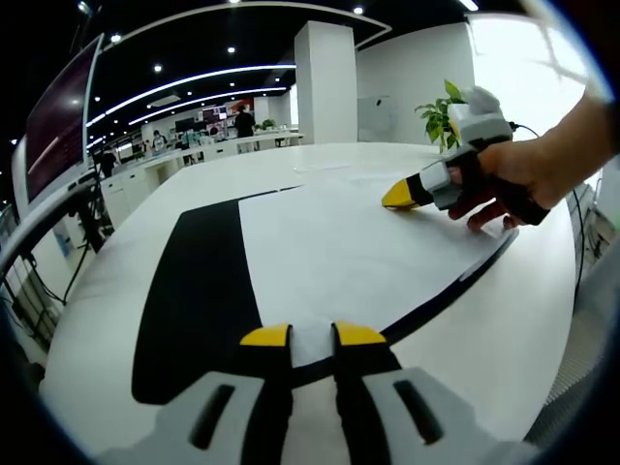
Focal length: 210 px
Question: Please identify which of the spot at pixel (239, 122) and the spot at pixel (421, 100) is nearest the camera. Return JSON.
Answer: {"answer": "spot at pixel (421, 100)"}

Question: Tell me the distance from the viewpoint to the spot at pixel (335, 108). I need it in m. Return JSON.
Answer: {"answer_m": 2.51}

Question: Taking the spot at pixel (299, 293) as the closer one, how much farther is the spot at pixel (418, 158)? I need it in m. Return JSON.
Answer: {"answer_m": 0.53}

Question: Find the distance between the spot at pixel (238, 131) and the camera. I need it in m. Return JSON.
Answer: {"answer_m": 3.86}

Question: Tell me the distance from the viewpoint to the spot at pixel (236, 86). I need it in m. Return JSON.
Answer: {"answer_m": 4.99}

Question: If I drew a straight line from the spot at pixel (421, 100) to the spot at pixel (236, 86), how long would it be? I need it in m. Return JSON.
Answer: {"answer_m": 5.65}

